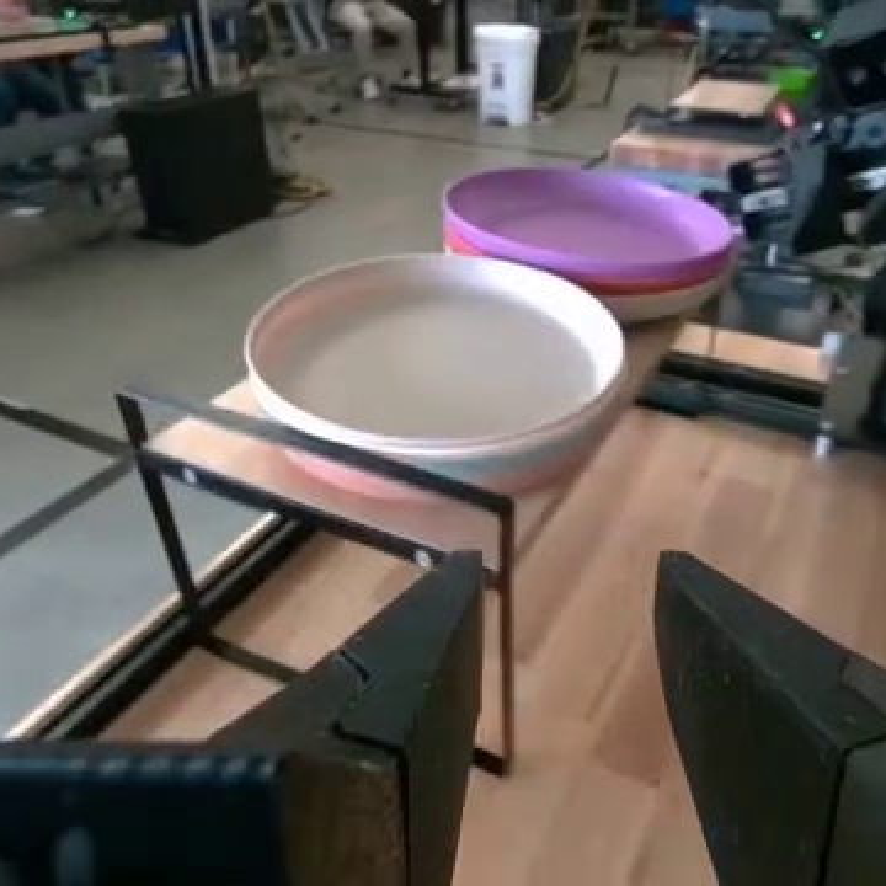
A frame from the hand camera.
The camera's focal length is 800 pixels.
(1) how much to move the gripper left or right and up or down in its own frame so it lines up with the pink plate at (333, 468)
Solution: Go 86 mm left and 70 mm down.
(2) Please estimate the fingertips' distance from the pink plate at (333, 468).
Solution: 249 mm from the fingertips.
